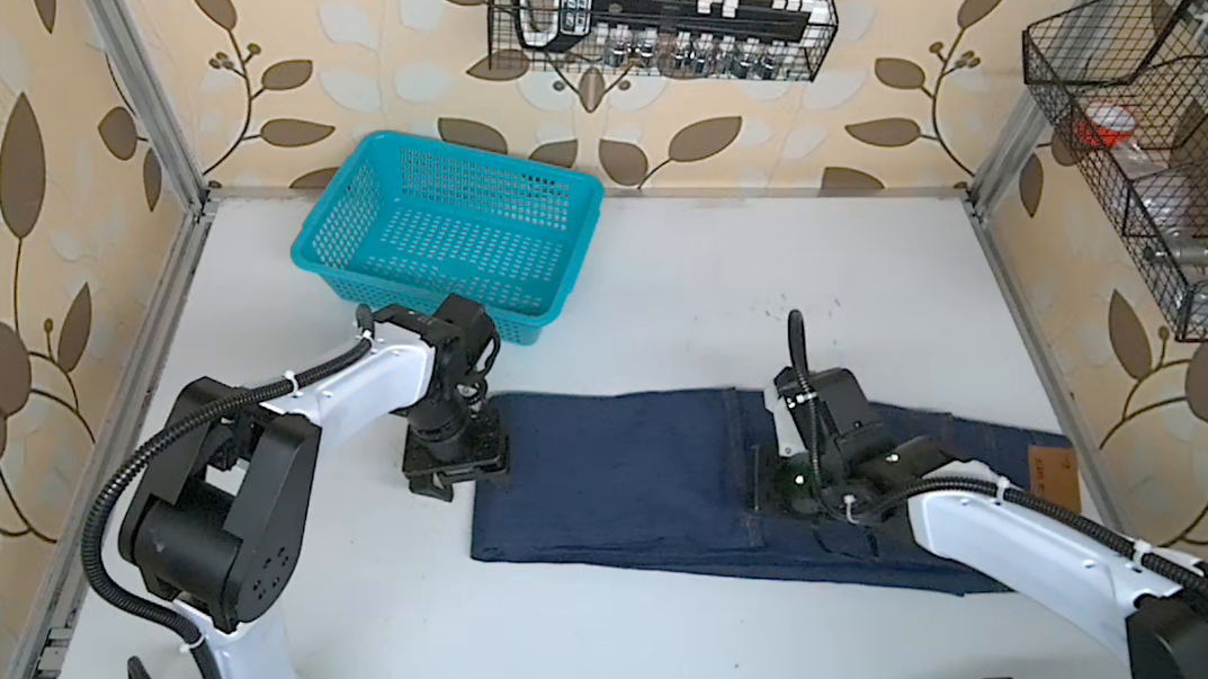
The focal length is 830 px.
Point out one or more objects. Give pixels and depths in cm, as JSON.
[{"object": "red capped clear container", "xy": [1109, 124], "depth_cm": 82.3}, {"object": "black socket tool set", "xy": [660, 18], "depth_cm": 86.0}]
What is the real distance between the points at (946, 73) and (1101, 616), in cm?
80.6
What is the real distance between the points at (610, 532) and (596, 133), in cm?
56.4
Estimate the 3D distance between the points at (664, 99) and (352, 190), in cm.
44.6
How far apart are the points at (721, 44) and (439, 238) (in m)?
0.488
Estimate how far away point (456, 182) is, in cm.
116.7
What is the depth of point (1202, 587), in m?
0.465
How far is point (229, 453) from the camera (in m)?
0.541
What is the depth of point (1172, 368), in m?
0.914
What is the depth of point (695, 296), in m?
1.122
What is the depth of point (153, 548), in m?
0.498
